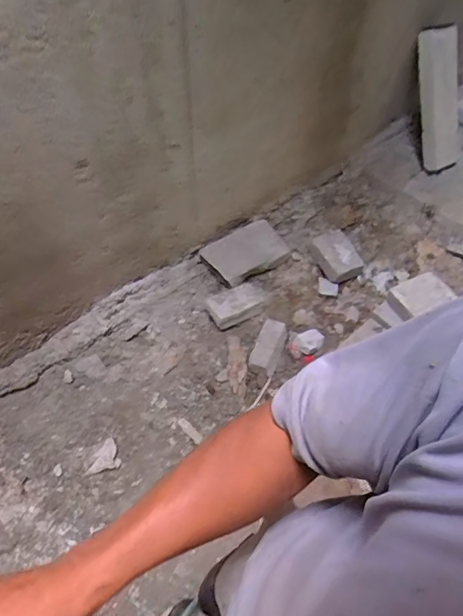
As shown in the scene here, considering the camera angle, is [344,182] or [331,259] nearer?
[331,259]

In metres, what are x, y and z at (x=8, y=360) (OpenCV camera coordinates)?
(-0.700, 0.164, 1.487)

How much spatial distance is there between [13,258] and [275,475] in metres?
1.12

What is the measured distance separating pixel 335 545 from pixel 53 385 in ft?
4.38

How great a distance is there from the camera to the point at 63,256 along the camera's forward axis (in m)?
1.40

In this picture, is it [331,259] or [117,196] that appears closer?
[117,196]

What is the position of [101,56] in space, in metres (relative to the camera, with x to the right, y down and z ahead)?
(-0.279, -0.541, 1.006)

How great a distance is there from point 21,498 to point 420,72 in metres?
2.05

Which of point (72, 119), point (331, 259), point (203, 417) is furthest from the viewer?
point (331, 259)

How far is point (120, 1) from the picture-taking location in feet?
3.13

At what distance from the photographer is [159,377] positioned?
61.97 inches

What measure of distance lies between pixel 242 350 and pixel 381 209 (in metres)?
0.97

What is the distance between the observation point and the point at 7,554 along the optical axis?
4.147 feet

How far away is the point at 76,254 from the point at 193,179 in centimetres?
43.8

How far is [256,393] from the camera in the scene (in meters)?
1.60

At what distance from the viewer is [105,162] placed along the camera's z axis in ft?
4.03

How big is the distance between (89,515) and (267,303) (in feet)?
2.94

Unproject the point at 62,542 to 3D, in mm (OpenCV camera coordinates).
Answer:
(-455, 633, 1274)

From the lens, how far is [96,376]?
156.1cm

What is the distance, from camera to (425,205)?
79.99 inches

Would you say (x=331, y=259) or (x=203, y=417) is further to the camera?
(x=331, y=259)

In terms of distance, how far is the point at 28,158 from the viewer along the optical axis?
1103 mm

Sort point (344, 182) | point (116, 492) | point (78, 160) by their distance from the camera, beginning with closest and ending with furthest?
1. point (78, 160)
2. point (116, 492)
3. point (344, 182)
